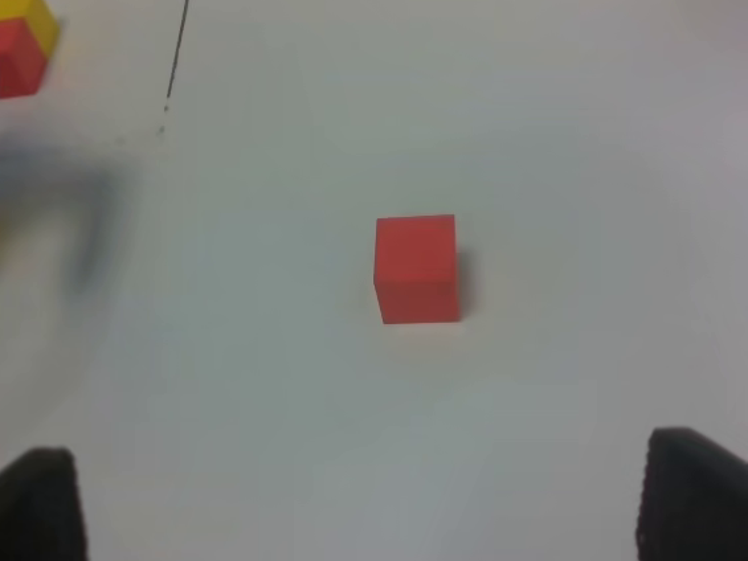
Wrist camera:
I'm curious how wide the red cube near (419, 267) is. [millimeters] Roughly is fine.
41 mm.
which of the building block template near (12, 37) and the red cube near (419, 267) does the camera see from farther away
The building block template.
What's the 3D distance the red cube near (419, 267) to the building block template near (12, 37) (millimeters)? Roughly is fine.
363 mm.
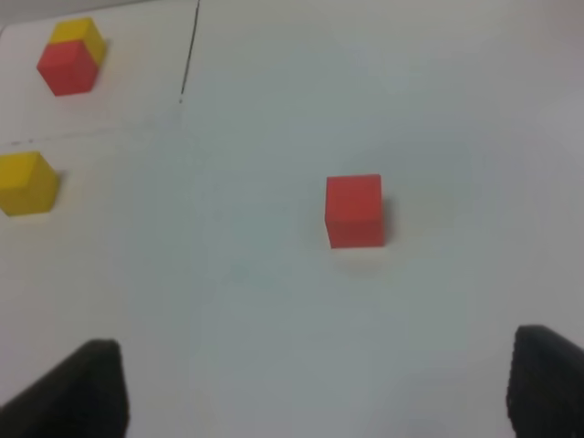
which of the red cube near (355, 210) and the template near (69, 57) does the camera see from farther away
The template.
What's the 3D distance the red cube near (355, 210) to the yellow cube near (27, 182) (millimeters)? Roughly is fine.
279 mm.
